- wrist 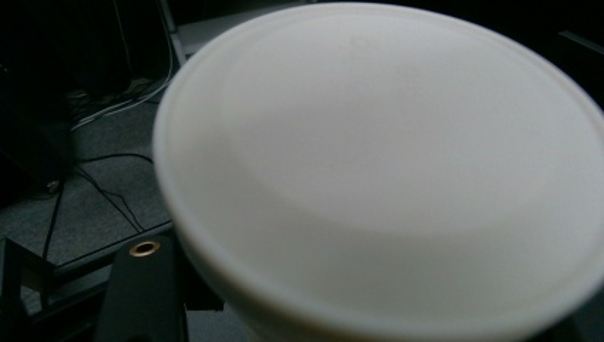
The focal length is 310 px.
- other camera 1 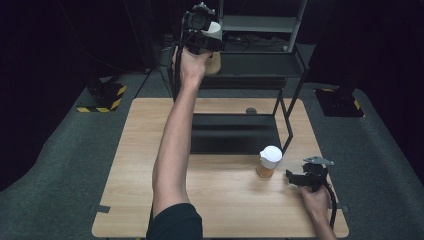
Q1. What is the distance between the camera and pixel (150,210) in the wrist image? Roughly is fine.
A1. 1.4 m

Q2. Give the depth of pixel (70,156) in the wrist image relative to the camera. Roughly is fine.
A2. 1.6 m

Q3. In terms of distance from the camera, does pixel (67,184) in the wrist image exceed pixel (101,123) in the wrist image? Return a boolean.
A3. False

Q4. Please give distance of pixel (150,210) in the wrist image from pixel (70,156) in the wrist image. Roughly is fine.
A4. 0.6 m

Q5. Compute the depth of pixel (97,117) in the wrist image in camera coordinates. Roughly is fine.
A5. 1.8 m

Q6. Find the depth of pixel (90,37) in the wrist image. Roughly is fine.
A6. 1.8 m

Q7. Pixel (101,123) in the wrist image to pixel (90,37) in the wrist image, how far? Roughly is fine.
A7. 0.5 m

